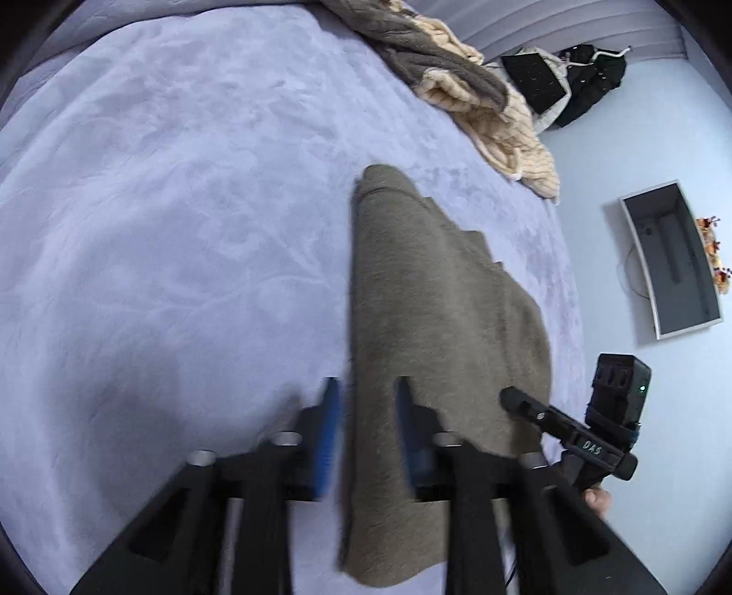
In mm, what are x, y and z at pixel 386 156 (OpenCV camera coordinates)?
(16, -141, 228)

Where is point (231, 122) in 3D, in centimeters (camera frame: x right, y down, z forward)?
(-8.8, -12.2, 13.6)

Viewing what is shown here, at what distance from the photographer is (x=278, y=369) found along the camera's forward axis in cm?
14.0

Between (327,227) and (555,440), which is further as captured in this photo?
(555,440)

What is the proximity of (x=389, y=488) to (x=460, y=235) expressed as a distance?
217mm

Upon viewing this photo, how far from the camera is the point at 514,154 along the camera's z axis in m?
0.445

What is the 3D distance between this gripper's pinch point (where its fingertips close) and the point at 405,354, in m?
0.029

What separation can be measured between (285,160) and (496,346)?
218 millimetres

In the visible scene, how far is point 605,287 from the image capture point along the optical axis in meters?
1.048

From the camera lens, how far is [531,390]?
240 mm

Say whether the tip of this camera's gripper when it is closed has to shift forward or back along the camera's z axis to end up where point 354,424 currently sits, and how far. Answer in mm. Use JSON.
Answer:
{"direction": "forward", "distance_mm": 28}

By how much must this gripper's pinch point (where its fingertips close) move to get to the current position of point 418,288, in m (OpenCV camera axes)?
(0.029, -0.049, 0.031)

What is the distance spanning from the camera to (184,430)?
0.102 metres

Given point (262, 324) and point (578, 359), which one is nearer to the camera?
point (262, 324)

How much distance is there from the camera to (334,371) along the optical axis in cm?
16.1

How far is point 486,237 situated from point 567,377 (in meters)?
0.374

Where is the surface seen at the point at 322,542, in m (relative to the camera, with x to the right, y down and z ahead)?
(-0.027, 0.137, 0.127)

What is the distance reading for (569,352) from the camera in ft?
1.587

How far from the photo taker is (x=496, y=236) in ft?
1.076

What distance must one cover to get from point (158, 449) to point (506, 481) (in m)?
0.137

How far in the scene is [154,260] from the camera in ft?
0.354

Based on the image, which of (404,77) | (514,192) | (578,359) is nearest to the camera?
(404,77)

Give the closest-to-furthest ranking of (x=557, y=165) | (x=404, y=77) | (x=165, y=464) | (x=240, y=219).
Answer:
(x=165, y=464) < (x=240, y=219) < (x=404, y=77) < (x=557, y=165)

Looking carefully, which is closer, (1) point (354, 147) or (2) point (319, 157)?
(2) point (319, 157)

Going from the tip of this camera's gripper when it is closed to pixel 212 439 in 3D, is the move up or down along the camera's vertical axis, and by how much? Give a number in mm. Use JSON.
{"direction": "down", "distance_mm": 25}

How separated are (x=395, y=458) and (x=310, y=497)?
0.251 feet

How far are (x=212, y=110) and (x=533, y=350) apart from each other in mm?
345
